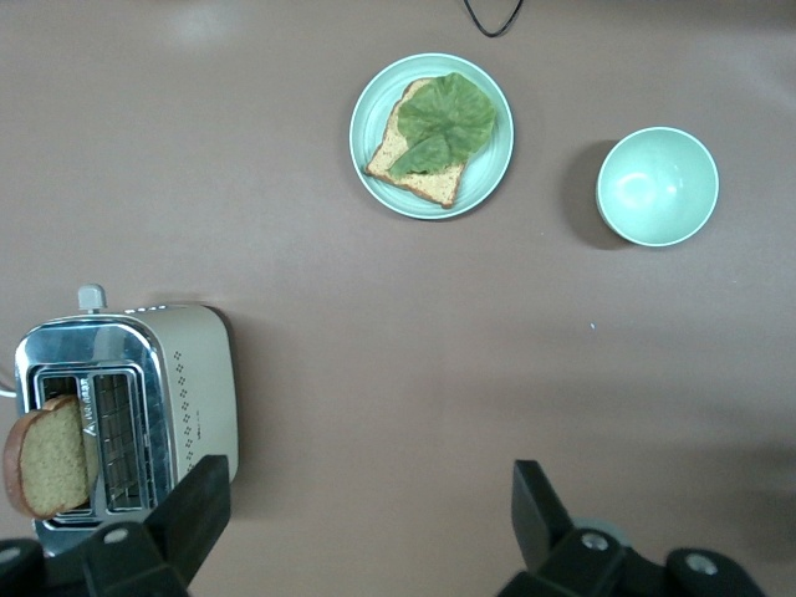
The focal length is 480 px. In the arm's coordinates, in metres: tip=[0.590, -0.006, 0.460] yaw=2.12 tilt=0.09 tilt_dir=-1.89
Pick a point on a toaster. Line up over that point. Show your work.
Toaster: pixel (185, 384)
Spot straight below the gripper: (415, 343)
Gap right in the image ≈ -0.237 m
Gap up in the image ≈ -0.027 m
Image right, in the arm's axes = (cos(yaw), sin(yaw)) = (cos(2.12), sin(2.12)) = (-0.522, 0.853)
Image up, in the arm's axes = (-sin(yaw), cos(yaw)) = (-0.853, -0.522)
Move = gap right × image right + gap up × image up = -0.237 × (-0.522, 0.853) + (-0.027) × (-0.853, -0.522) = (0.147, -0.188) m
New position = tip + move = (0.590, -0.006) + (0.147, -0.188) = (0.737, -0.194) m
Length of the move = √(0.147² + (-0.188)²) = 0.239 m
Lined up before moving (within 0.02 m)? 0.239 ≥ 0.02, so no
